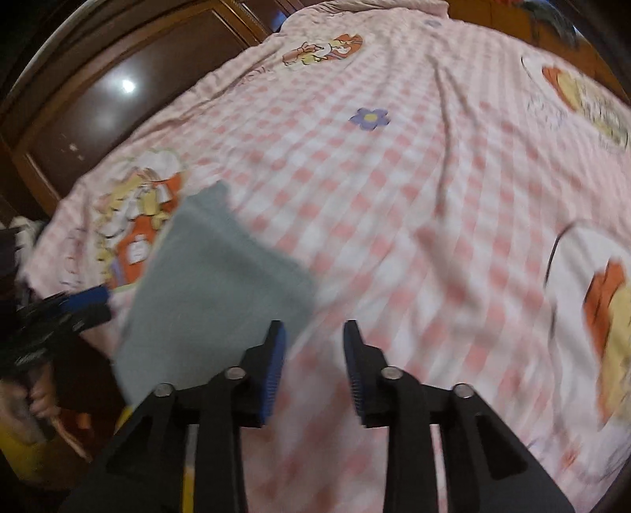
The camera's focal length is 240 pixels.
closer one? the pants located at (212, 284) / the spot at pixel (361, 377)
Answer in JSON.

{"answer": "spot at pixel (361, 377)"}

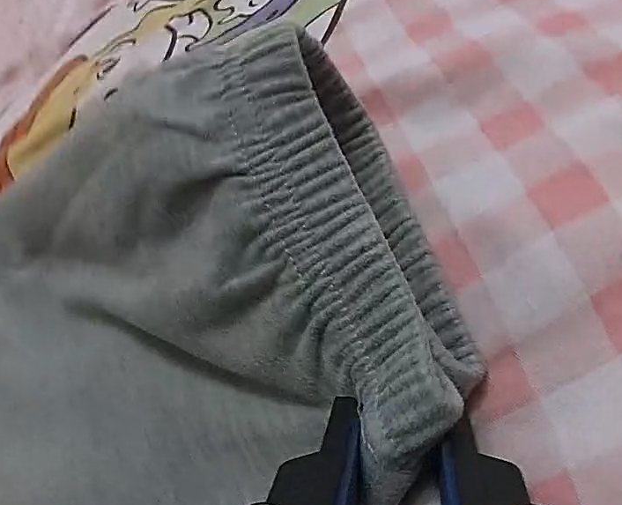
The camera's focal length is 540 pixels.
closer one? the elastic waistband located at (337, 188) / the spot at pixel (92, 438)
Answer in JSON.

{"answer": "elastic waistband located at (337, 188)"}

